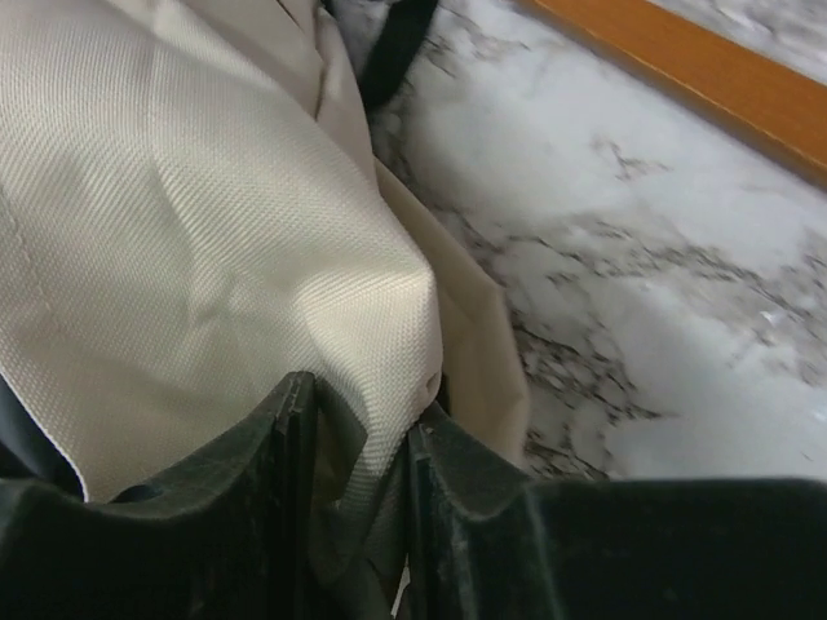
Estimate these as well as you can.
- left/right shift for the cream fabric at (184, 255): left 43 mm
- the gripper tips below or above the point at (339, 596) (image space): above
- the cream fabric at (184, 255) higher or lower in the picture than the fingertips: higher
